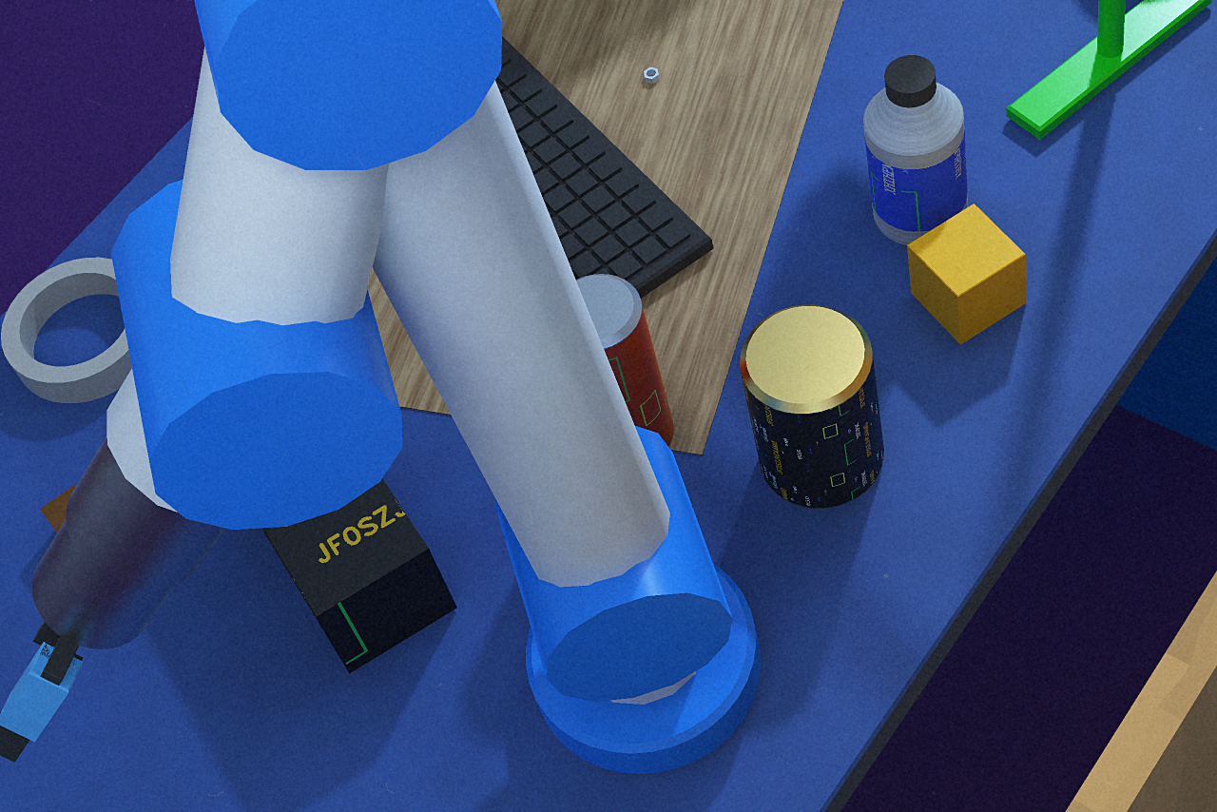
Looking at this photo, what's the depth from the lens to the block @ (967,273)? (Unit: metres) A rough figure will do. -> 1.3 metres
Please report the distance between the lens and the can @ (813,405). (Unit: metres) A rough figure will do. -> 1.2 metres
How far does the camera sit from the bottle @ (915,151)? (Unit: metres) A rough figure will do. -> 1.3 metres
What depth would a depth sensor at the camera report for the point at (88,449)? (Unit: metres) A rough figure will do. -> 1.4 metres
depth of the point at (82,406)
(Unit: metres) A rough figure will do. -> 1.4 metres
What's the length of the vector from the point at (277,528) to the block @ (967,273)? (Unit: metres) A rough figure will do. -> 0.4 metres
